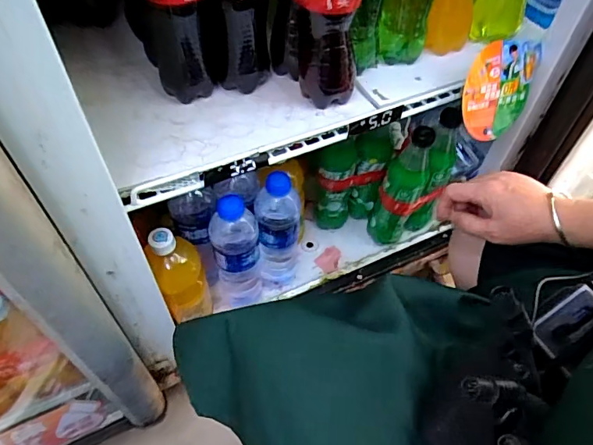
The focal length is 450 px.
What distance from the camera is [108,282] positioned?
0.444 metres

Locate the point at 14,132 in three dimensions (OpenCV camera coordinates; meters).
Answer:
(-0.183, -0.058, 0.295)

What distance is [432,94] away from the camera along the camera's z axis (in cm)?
52.4

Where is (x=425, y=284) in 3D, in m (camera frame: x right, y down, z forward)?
(0.135, 0.065, 0.477)

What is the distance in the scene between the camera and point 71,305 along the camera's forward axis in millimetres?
379

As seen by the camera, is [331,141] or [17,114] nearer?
[17,114]

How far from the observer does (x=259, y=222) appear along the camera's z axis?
0.592 meters

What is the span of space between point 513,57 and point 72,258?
0.502 meters

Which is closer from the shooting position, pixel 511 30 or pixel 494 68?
pixel 494 68

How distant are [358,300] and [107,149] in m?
0.296

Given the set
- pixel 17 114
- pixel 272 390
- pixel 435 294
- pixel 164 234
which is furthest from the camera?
pixel 164 234

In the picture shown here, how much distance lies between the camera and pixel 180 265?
576 millimetres

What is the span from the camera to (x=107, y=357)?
47.3cm

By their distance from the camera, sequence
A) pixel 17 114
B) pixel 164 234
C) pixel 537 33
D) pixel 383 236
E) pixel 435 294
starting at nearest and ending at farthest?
pixel 17 114
pixel 435 294
pixel 164 234
pixel 537 33
pixel 383 236

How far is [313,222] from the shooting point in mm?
819

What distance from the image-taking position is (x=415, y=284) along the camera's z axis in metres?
0.479

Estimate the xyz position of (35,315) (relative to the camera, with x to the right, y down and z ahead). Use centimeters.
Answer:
(-20.3, 7.2, 35.4)

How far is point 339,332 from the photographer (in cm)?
41.2

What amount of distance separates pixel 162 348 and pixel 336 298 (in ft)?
0.865

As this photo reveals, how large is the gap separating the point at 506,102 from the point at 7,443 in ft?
2.273

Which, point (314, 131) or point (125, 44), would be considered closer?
point (314, 131)

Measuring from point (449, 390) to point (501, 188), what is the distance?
20.3 cm
